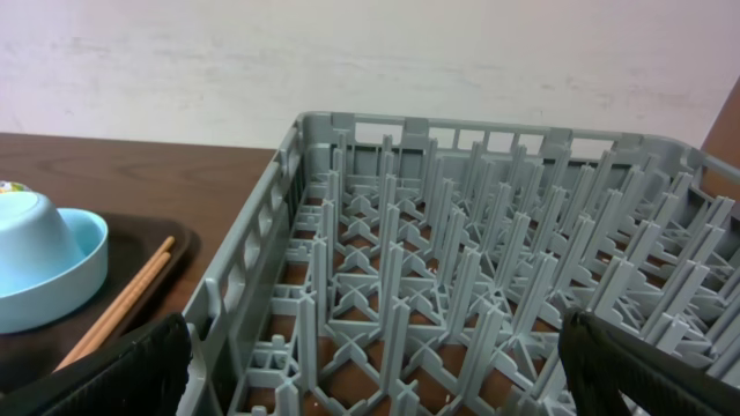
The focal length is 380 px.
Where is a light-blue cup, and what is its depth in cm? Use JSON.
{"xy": [42, 260], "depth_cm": 27.3}
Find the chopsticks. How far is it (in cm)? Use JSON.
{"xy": [121, 306], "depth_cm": 29.9}
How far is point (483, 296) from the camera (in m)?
0.334
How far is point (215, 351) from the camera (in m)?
0.199
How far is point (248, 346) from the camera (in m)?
0.256
